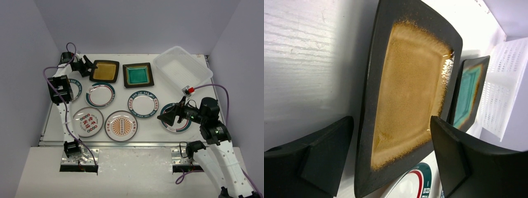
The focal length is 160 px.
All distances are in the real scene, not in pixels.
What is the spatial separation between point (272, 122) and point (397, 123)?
4.77 inches

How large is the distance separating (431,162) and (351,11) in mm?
293

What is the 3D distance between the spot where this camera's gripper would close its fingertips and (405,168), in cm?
10.1

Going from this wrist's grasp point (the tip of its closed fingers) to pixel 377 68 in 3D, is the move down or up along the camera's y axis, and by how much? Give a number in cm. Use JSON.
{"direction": "up", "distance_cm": 4.4}

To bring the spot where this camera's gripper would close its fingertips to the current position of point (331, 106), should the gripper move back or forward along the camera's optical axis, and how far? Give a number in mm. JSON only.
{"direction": "back", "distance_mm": 21}

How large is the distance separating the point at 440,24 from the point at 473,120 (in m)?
0.374

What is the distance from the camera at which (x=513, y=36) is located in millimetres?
606

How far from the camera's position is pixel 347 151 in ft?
0.451

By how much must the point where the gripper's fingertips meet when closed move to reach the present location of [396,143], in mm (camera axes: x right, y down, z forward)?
(6, 36, 53)

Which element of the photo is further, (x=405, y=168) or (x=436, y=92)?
(x=436, y=92)

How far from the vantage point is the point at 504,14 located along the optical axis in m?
0.428

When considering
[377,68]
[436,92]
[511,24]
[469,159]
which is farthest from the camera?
[511,24]

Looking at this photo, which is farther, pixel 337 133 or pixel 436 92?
pixel 436 92

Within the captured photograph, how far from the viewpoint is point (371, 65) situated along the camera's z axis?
0.422 ft

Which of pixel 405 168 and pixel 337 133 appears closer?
pixel 337 133

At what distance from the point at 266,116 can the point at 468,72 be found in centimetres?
33.7

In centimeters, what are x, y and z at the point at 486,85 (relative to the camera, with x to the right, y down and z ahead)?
(27.0, -4.8, 48.0)

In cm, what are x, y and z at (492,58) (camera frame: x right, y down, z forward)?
(30.8, -13.7, 51.4)

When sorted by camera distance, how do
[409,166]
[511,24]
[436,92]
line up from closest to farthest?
1. [409,166]
2. [436,92]
3. [511,24]

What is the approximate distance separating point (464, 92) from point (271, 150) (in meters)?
0.350

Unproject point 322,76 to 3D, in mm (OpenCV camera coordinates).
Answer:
(-55, -18, 118)

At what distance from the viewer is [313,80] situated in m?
0.114

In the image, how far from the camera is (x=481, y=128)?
0.697 m

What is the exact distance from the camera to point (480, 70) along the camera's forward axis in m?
0.392

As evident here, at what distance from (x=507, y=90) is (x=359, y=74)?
1.434 ft

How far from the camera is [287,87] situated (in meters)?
0.102

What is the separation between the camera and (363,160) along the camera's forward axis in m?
0.148
